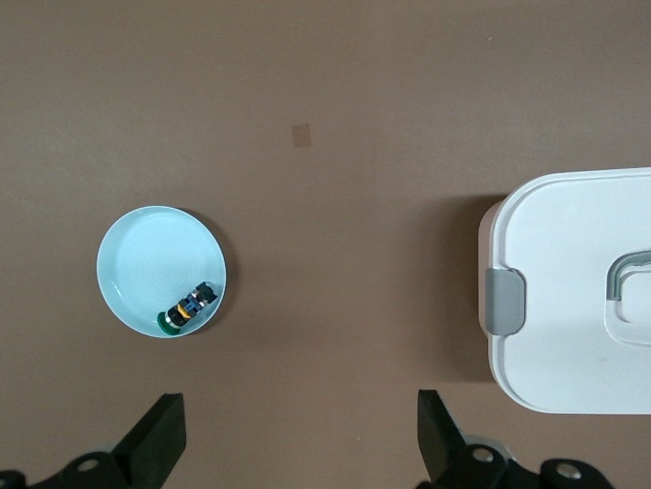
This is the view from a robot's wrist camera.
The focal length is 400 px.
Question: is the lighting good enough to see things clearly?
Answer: yes, fairly even with soft shadows

Question: depth of the point at pixel 186,308
Measure in centimetres. Round it. Spell it out.
Answer: fifty-two centimetres

Question: Using depth, how far is the point at pixel 186,308 from the box at pixel 569,295 in centimetres? Round it. Spell it out.
Answer: forty-four centimetres

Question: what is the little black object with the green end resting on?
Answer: it's resting on the light blue plate.

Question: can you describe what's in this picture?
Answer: a brown surface seen from above, with a small toy-like object on a light blue plate at left, a white lidded container with grey latches at right, and two dark gripper fingers along the bottom edge.

